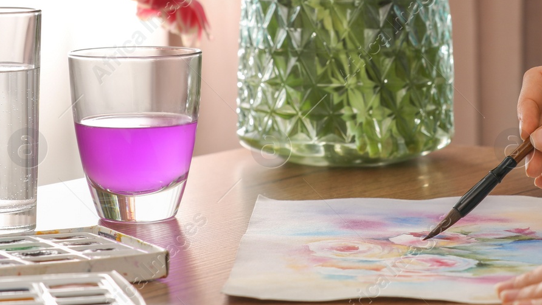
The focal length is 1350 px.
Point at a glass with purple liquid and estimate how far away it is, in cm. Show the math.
Location: (135, 126)
Edges: (135, 47), (137, 222)
Size in pixels = sqrt((137 - 135)^2 + (222 - 47)^2) = 175 px
Real size: about 11.2 cm
Depth = focal length * real size / size in pixels = 1350 * 11.2 / 175 = 86.4 cm
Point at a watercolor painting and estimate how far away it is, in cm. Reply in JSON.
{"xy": [403, 254], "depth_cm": 78.5}
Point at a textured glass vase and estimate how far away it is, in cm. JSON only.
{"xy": [344, 54], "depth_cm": 100.2}
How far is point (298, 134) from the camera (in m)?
1.012
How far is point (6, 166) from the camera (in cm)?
80.2
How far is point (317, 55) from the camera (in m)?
1.005
